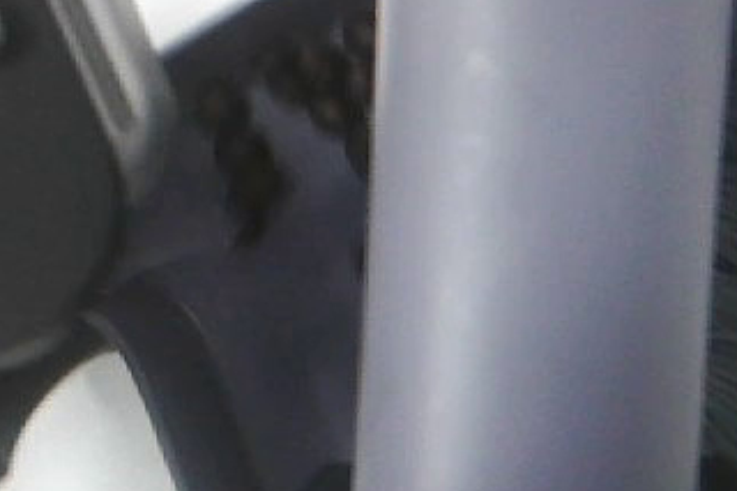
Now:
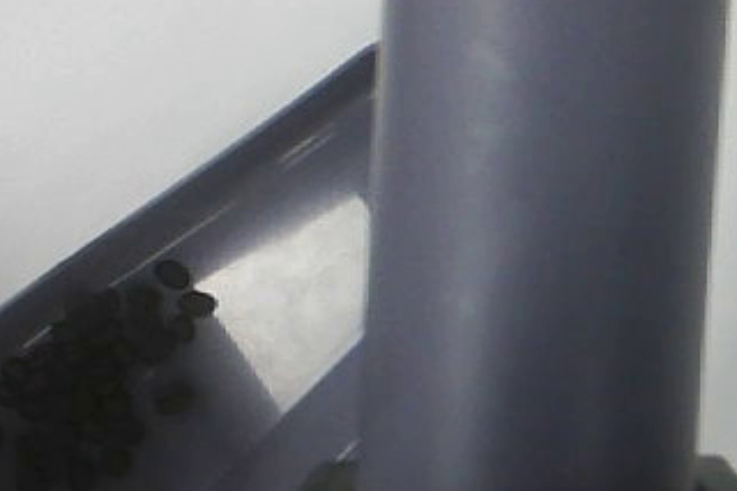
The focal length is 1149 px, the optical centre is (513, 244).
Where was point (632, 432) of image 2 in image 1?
moved
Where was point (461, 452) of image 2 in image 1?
moved
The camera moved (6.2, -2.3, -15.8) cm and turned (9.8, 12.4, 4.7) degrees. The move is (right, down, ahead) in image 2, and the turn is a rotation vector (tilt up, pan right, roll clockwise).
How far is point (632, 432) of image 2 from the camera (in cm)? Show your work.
In image 1: it moved, so can't triangulate
Estimated depth: about 9.6 cm
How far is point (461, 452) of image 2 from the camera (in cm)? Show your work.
In image 1: it moved, so can't triangulate
Estimated depth: about 9.4 cm
